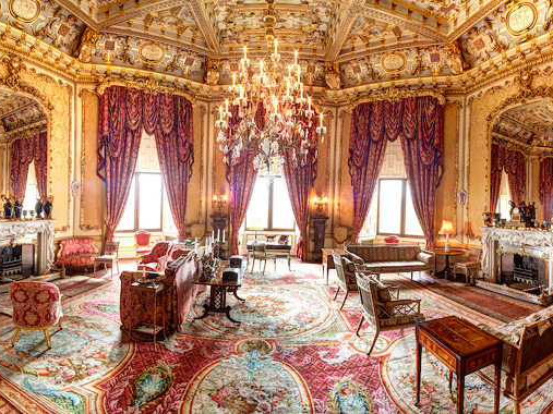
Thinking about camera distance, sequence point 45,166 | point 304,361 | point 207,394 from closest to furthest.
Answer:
point 207,394 → point 304,361 → point 45,166

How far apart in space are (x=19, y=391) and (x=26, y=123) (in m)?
8.16

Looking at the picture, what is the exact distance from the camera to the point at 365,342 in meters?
4.01

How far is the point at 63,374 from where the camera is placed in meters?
3.19

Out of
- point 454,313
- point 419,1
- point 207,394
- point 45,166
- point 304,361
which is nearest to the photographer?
point 207,394

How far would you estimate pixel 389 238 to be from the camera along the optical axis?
29.3ft

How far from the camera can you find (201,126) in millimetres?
9297

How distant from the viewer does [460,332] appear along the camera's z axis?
2507mm

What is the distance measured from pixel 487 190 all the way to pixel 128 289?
7.96 meters

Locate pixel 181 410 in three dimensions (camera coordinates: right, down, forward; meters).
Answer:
(-0.82, 1.75, 2.65)

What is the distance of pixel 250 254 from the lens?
835cm

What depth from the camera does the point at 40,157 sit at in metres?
8.21

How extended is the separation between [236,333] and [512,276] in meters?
6.53

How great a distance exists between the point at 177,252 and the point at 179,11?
542cm

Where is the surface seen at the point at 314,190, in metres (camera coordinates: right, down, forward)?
(1.18, -0.52, 9.54)

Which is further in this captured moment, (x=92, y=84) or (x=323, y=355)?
(x=92, y=84)

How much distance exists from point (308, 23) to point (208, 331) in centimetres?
722

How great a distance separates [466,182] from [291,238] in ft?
16.9

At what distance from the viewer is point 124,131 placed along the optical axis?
27.0ft

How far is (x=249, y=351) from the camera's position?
12.2 feet

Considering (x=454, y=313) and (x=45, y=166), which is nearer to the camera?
(x=454, y=313)

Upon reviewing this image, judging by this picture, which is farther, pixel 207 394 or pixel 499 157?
pixel 499 157

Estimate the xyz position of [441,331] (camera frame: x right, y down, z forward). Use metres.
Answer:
(1.35, 1.02, 2.53)
